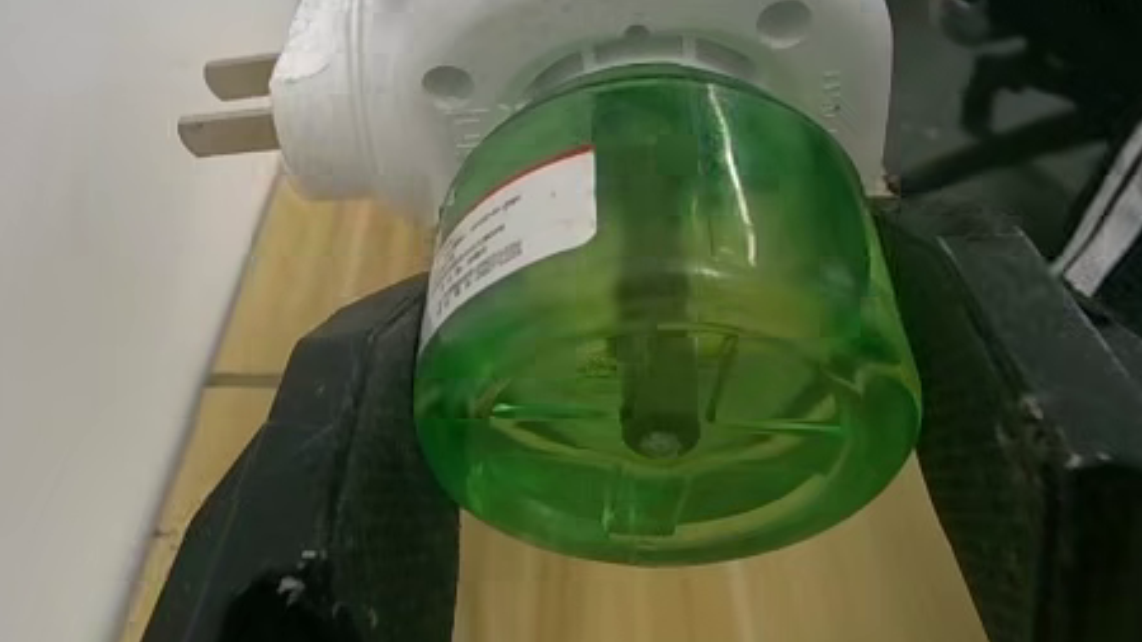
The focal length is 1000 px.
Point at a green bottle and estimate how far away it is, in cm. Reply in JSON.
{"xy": [747, 318], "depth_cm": 7.4}
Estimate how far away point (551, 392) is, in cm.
7.9
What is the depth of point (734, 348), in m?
0.076
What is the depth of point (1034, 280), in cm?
7.7
